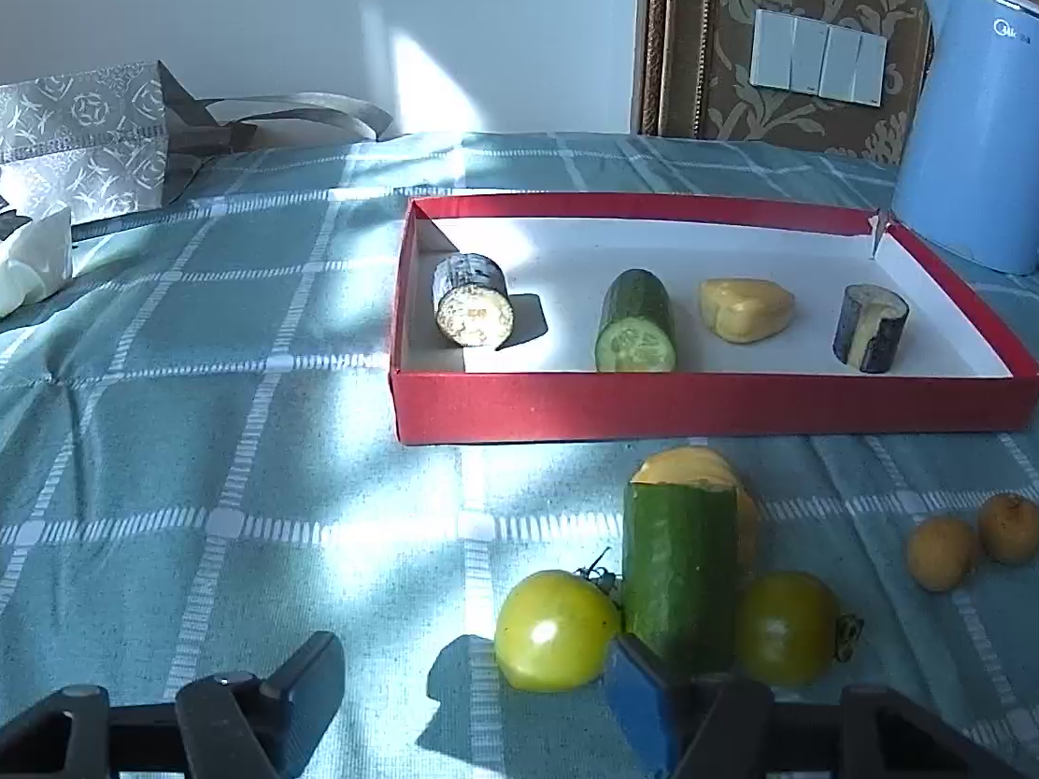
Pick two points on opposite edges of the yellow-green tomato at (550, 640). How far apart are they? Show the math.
Actual size ~ 3.4 cm
Edges: (529, 690), (578, 575)
Size in pixels = sqrt((578 - 529)**2 + (690 - 575)**2) = 125 px
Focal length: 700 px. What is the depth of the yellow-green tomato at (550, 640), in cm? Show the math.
Depth = focal length * actual size / size in pixels = 700 * 3.4 / 125 = 19.0 cm
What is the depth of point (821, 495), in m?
0.25
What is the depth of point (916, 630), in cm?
20.1
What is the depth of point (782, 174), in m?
0.54
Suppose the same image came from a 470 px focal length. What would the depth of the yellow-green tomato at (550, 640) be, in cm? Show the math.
Depth = focal length * actual size / size in pixels = 470 * 3.4 / 125 = 12.8 cm
